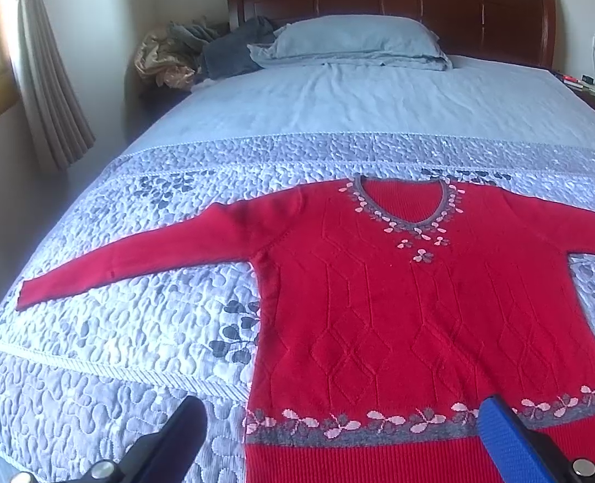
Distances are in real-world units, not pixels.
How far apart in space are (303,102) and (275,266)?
2.346ft

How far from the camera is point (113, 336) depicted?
1.242 ft

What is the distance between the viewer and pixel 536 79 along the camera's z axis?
1195 mm

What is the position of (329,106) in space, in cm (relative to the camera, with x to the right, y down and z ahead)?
(8.3, -40.8, 95.5)

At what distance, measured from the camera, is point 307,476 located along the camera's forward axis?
23.5cm

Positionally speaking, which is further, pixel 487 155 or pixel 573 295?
pixel 487 155

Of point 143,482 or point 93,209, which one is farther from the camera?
point 93,209

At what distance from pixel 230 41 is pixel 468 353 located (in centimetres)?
158.9

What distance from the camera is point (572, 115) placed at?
0.869m

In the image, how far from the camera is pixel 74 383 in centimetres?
32.6

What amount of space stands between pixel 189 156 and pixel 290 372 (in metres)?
0.641

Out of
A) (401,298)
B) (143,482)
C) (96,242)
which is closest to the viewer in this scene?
(143,482)

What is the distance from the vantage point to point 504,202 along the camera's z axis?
523 mm

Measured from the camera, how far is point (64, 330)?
0.395m

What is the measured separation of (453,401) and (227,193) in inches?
20.25

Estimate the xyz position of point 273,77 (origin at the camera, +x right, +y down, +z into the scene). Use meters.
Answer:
(-0.111, -0.657, 1.239)

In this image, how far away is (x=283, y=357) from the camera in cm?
33.6

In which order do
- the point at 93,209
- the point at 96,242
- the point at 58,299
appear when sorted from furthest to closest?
1. the point at 93,209
2. the point at 96,242
3. the point at 58,299

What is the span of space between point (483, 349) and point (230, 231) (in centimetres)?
39.3

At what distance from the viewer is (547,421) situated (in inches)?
9.00

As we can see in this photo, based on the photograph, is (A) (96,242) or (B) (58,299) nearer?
(B) (58,299)

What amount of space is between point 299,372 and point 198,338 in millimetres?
129

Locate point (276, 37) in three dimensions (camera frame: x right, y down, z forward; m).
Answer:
(-0.129, -0.989, 1.417)
